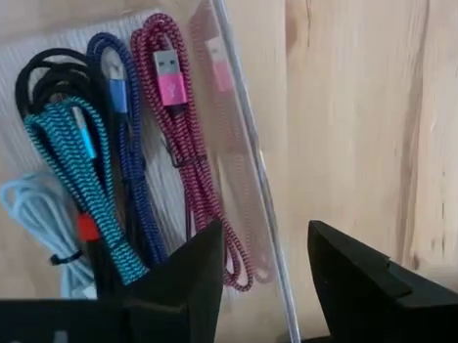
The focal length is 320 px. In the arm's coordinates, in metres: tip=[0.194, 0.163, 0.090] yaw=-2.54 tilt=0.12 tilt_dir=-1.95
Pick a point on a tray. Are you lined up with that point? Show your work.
Tray: pixel (245, 176)
Where the gripper would land: (240, 160)
Gap right in the image ≈ 0.003 m
Gap up in the image ≈ -0.011 m
Image right, in the arm's axes = (cos(yaw), sin(yaw)) = (cos(-2.54), sin(-2.54)) = (-0.824, -0.566)
Image up, in the arm's axes = (-sin(yaw), cos(yaw)) = (0.566, -0.824)
Move = gap right * image right + gap up * image up = 0.003 * (-0.824, -0.566) + (-0.011) * (0.566, -0.824) = (-0.009, 0.007) m
Goal = tip + move = (0.194, 0.163) + (-0.009, 0.007) = (0.185, 0.170) m
Length of the move = sqrt((-0.009)^2 + 0.007^2) = 0.011 m
Lined up (within 0.02 m)? 0.011 < 0.02, so yes
